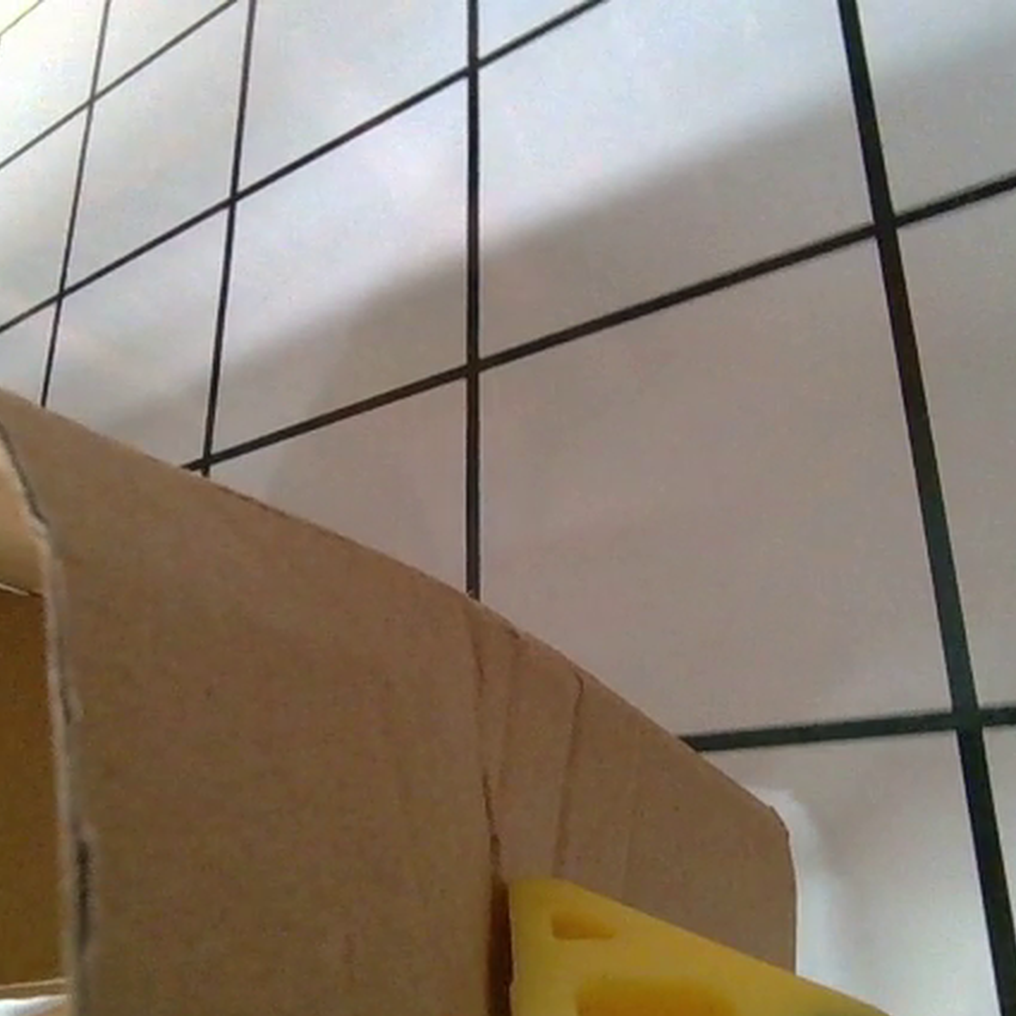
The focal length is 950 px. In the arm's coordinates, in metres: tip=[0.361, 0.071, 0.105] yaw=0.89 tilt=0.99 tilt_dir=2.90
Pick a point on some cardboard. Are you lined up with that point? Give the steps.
Cardboard: at (206, 766)
Spot straight below the gripper: (778, 945)
Error right in the image ≈ 0.010 m, ignoring height (the point only appears left of the landing spot because of the viewpoint)
Error up in the image ≈ 0.008 m
Image right, in the arm's axes = (cos(yaw), sin(yaw)) = (cos(0.89), sin(0.89)) = (0.629, 0.777)
Image up, in the arm's axes = (-sin(yaw), cos(yaw)) = (-0.777, 0.629)
Move = error right · image right + error up · image up = 0.010 · (0.629, 0.777) + 0.008 · (-0.777, 0.629) = (0.000, 0.013) m
Goal = tip + move = (0.361, 0.071) + (0.000, 0.013) = (0.361, 0.084) m
Length of the move = √(0.000² + 0.013²) = 0.013 m
Lined up (within 0.02 m)? 0.013 < 0.02, so yes
